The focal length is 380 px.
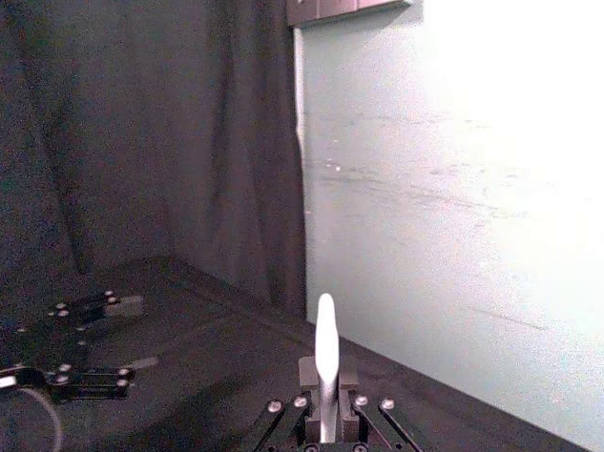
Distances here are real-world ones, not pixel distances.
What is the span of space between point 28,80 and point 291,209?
54.1 cm

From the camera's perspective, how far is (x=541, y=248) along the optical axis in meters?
0.599

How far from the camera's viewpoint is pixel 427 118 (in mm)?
674

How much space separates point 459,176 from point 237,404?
1.689 feet

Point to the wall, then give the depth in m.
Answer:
(511,141), 0.593 m

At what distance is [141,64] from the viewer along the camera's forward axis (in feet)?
2.321

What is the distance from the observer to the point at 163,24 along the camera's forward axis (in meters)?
0.707

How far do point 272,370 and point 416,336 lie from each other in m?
0.440

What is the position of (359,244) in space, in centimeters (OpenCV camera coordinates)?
(12.7, 4.1, 83.8)

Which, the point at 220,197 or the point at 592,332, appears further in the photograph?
the point at 220,197

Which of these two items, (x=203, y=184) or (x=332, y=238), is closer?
(x=203, y=184)

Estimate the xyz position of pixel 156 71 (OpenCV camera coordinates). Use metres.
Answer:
(-0.281, -0.301, 0.724)

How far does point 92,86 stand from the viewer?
2.203 feet

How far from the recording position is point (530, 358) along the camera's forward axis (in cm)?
64.8

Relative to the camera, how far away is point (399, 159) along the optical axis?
28.66 inches

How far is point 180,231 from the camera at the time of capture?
84.0cm

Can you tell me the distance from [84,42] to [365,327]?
802mm

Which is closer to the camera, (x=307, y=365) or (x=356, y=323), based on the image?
(x=307, y=365)
